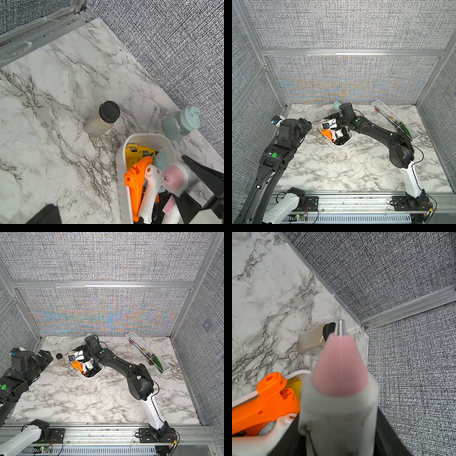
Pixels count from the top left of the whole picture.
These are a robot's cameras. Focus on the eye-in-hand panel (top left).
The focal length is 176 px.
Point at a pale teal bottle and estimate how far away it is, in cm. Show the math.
Position in the image: (180, 124)
Endpoints: (163, 131), (199, 115)
Span in the image = sqrt((199 - 163)^2 + (131 - 115)^2) = 39 px
Actual span: about 11.5 cm
Depth = focal length * actual span / span in the image = 176 * 11.5 / 39 = 51.9 cm
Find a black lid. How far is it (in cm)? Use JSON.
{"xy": [109, 111], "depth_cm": 36.3}
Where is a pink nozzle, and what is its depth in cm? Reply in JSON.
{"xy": [174, 178], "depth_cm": 25.5}
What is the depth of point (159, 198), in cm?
41.0
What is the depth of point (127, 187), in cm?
37.0
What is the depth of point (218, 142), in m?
0.720
